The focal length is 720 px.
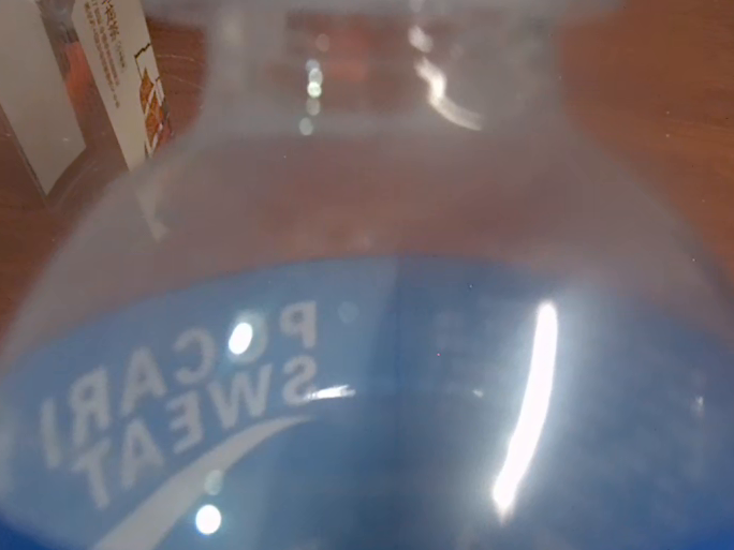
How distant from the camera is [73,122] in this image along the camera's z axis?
0.327 m

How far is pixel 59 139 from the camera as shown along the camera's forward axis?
337mm

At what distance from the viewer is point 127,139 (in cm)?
33.8

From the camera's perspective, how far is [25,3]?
11.22 inches
